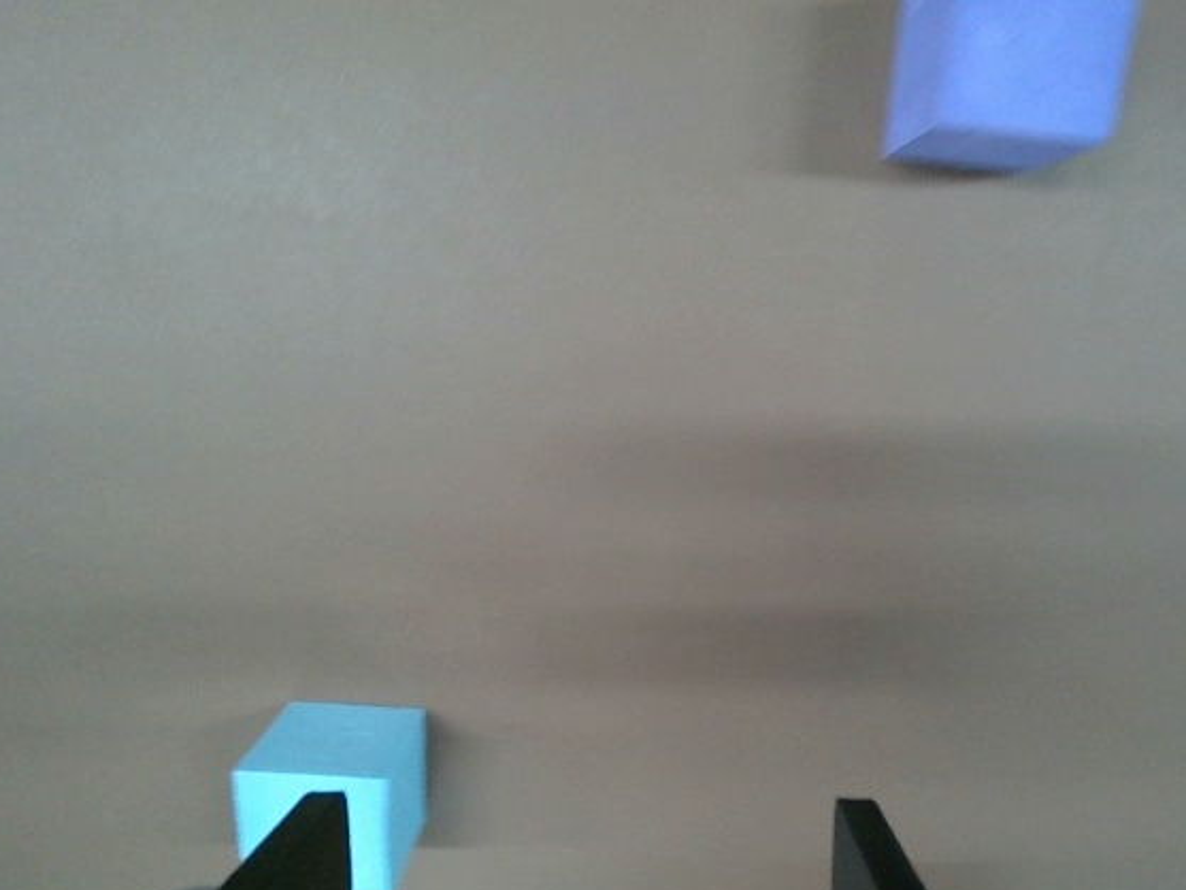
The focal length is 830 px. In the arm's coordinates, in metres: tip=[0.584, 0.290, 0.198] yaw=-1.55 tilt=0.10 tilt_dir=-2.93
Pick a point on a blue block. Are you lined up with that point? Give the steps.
Blue block: at (346, 744)
Where the gripper would land: (613, 548)
Gap right in the picture ≈ -0.115 m
Gap up in the picture ≈ -0.075 m
Picture right, in the arm's axes = (cos(yaw), sin(yaw)) = (cos(-1.55), sin(-1.55)) = (0.021, -1.000)
Picture up, in the arm's axes = (-sin(yaw), cos(yaw)) = (1.000, 0.021)
Move = gap right · picture right + gap up · picture up = -0.115 · (0.021, -1.000) + (-0.075) · (1.000, 0.021) = (-0.077, 0.113) m
Goal = tip + move = (0.584, 0.290) + (-0.077, 0.113) = (0.507, 0.403) m
Distance to move = √((-0.077)² + 0.113²) = 0.137 m
Lined up (within 0.02 m)? 0.137 ≥ 0.02, so no
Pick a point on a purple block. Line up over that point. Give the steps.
Purple block: at (1010, 77)
Where the gripper would land: (613, 548)
Gap right in the picture ≈ 0.136 m
Gap up in the picture ≈ 0.174 m
Picture right, in the arm's axes = (cos(yaw), sin(yaw)) = (cos(-1.55), sin(-1.55)) = (0.021, -1.000)
Picture up, in the arm's axes = (-sin(yaw), cos(yaw)) = (1.000, 0.021)
Move = gap right · picture right + gap up · picture up = 0.136 · (0.021, -1.000) + 0.174 · (1.000, 0.021) = (0.177, -0.132) m
Goal = tip + move = (0.584, 0.290) + (0.177, -0.132) = (0.761, 0.158) m
Distance to move = √(0.177² + (-0.132)²) = 0.221 m
Already lined up (within 0.02 m)? 0.221 ≥ 0.02, so no
